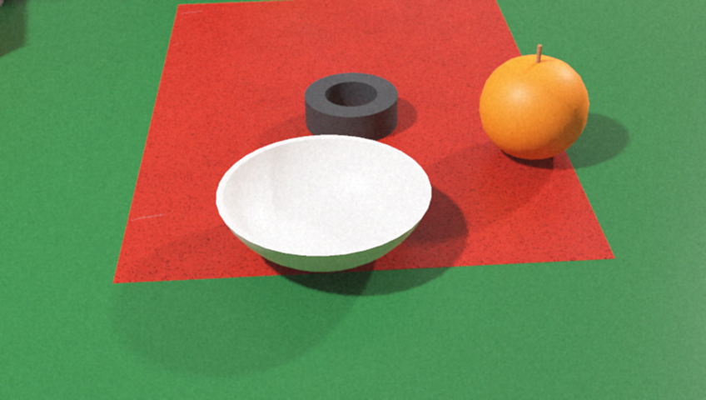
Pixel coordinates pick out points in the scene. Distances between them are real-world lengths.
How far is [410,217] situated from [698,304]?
5.55 inches

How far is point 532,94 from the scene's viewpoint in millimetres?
513

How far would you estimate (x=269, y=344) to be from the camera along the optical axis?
1.397ft

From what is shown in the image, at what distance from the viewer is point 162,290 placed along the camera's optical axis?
18.03 inches

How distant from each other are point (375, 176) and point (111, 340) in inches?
6.42

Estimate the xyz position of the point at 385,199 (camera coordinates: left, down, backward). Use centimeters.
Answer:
(-1.7, 0.0, -50.0)

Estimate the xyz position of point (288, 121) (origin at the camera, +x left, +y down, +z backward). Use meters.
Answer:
(0.040, -0.049, -0.590)

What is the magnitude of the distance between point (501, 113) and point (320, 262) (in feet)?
0.492

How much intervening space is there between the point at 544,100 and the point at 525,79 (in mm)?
16

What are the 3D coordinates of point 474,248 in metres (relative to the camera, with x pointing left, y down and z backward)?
(-0.061, 0.025, -0.481)

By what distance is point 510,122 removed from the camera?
1.704 ft

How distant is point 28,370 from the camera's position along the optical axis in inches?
16.33

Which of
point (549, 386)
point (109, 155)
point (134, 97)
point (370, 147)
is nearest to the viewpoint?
point (549, 386)

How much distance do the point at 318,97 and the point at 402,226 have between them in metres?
0.133

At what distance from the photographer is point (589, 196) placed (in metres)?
0.518

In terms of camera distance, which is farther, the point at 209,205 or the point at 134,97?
the point at 134,97

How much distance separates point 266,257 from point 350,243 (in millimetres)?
51

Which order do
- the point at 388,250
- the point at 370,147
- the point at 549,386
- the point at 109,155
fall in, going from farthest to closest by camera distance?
the point at 109,155
the point at 370,147
the point at 388,250
the point at 549,386

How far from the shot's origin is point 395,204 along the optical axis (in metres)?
0.494

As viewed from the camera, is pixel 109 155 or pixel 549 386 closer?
pixel 549 386

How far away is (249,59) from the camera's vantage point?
662 millimetres

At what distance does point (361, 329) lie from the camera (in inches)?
17.04
